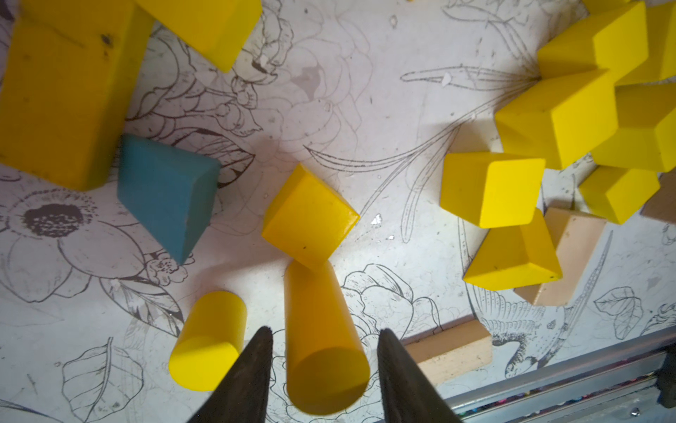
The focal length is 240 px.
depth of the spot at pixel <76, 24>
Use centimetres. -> around 7.8 cm
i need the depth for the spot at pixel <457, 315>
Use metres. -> around 0.165 m
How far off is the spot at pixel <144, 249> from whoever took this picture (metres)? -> around 0.117 m
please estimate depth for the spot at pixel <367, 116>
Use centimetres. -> around 11.7 cm
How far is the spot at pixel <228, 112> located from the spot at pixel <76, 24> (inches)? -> around 2.0 in
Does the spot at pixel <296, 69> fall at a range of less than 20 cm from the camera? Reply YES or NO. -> YES
